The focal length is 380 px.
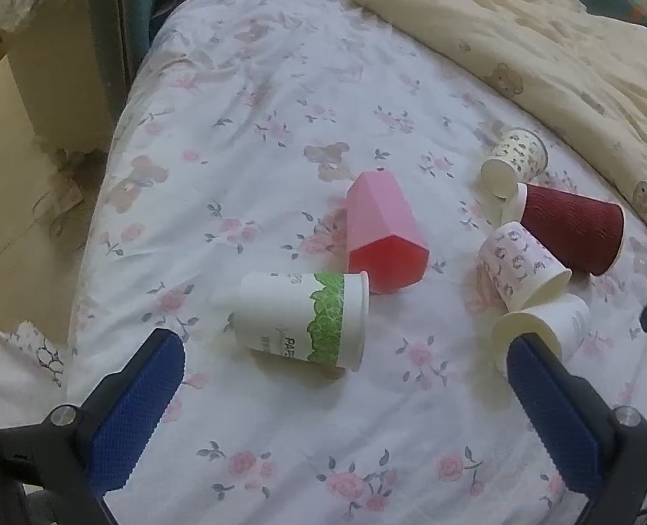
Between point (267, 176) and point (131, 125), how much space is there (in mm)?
169

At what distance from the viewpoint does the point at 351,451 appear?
0.24 meters

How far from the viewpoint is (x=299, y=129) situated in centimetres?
40.9

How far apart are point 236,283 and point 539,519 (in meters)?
0.31

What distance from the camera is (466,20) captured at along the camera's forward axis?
20.45 inches

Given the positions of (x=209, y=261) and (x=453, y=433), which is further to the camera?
(x=209, y=261)

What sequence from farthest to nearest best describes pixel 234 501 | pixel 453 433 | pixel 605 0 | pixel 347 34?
1. pixel 605 0
2. pixel 347 34
3. pixel 453 433
4. pixel 234 501

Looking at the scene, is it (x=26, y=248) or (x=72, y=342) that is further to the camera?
(x=26, y=248)

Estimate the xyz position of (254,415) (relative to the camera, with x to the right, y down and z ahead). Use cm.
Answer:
(-4.8, 10.5, 24.4)

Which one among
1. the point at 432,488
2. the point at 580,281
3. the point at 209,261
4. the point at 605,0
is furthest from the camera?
the point at 605,0

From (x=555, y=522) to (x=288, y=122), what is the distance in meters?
0.47

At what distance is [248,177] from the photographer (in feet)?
1.17

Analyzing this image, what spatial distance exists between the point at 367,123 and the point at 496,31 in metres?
0.33

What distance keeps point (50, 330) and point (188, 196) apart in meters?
0.67

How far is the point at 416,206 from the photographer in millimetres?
380

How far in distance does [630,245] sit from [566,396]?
1.549ft

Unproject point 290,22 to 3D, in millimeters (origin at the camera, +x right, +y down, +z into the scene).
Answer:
(-59, -384, 529)

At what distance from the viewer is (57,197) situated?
84.9 cm

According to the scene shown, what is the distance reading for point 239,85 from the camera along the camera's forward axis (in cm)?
42.5

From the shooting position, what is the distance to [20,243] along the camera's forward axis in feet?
2.56

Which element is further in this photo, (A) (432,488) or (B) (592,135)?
(B) (592,135)

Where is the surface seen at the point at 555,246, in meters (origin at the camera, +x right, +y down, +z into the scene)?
(0.236, -0.012, 0.340)

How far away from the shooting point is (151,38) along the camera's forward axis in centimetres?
45.3
